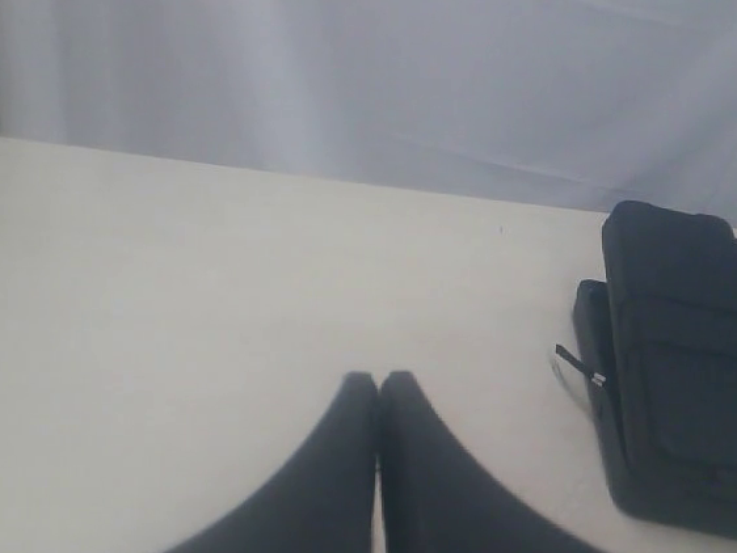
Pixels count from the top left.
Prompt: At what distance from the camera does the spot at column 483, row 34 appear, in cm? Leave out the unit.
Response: 93.9

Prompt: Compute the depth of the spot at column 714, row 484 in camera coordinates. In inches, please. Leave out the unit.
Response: 12.7

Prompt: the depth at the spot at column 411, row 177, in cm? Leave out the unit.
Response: 102.4

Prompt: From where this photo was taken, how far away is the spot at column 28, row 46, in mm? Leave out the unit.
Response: 850

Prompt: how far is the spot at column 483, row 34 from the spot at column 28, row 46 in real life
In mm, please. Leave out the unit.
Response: 619

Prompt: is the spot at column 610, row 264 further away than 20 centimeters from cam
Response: yes

